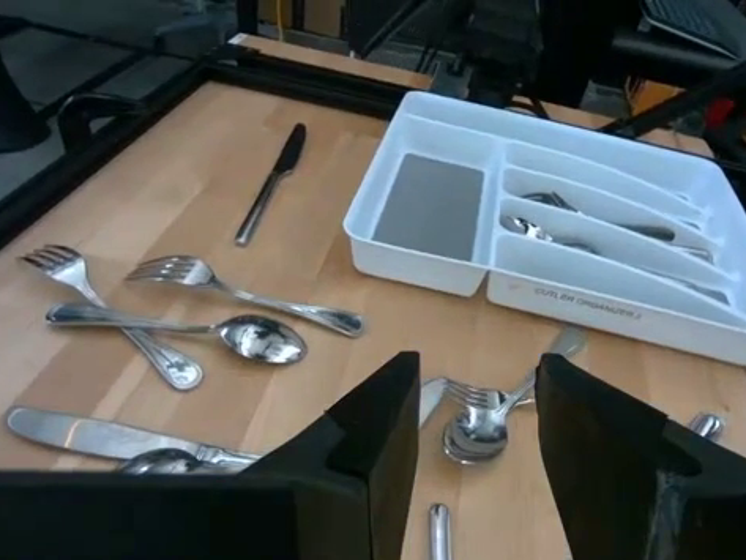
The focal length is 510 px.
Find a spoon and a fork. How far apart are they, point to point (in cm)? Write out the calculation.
Spoon: at (256, 336), depth ~ 36.7 cm
Fork: at (55, 259), depth ~ 38.0 cm
Offset across the image ~ 16.5 cm
Depth offset = 38.0 - 36.7 = 1.3 cm
Total distance = sqrt(offset across the image**2 + depth offset**2) = sqrt(16.5**2 + 1.3**2) = 16.6 cm
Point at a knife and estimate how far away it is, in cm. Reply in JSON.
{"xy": [297, 139], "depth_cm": 57.7}
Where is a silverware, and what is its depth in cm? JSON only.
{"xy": [477, 436], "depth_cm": 32.7}
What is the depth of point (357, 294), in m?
0.426
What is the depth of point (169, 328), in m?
0.367
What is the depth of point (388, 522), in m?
0.074
